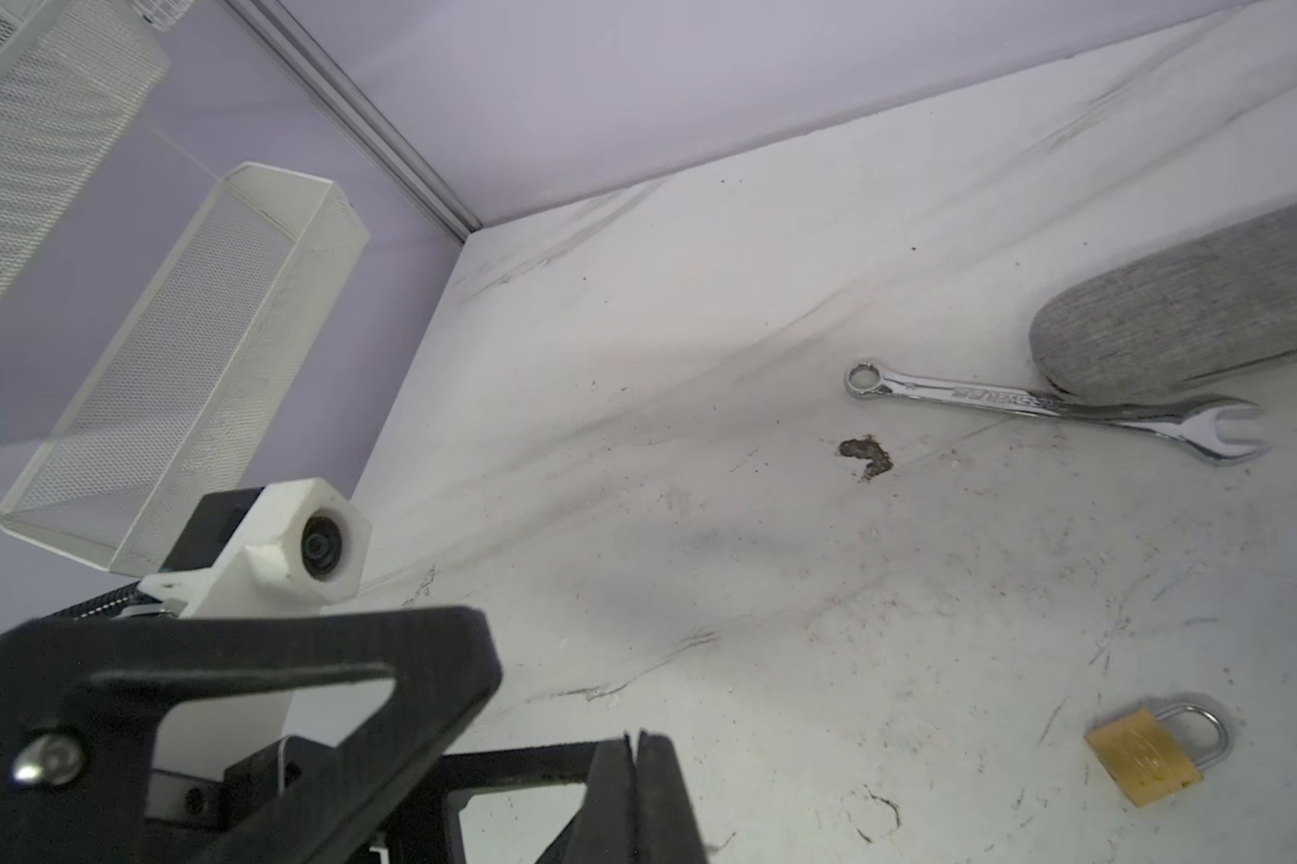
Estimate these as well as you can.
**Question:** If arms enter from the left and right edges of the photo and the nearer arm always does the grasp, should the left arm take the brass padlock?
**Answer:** No.

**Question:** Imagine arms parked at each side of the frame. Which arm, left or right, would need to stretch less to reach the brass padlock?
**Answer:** Right.

